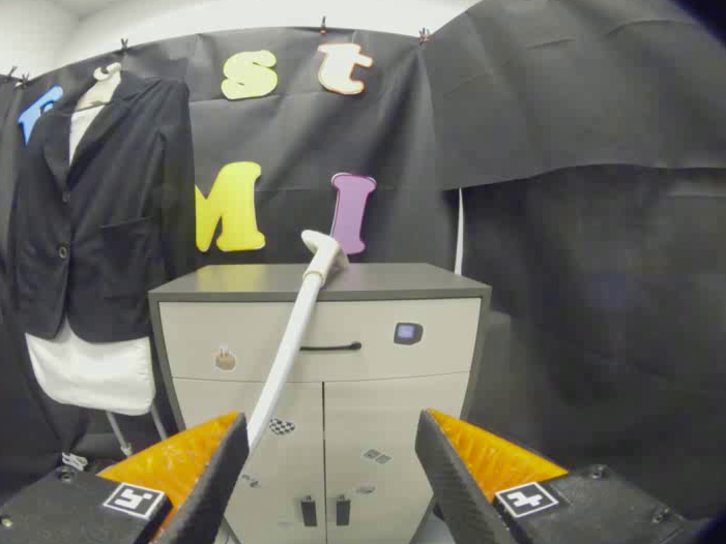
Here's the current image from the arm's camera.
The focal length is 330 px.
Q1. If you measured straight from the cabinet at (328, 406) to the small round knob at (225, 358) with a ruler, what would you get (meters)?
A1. Around 0.188 meters.

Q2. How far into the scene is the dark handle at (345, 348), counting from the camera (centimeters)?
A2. Around 48.5 centimeters.

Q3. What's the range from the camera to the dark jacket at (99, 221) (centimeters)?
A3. Around 47.3 centimeters.

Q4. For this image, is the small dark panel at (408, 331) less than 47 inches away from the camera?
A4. Yes.

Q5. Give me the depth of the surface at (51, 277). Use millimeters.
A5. Around 430 millimeters.

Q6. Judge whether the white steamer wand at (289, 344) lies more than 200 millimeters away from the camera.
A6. Yes.

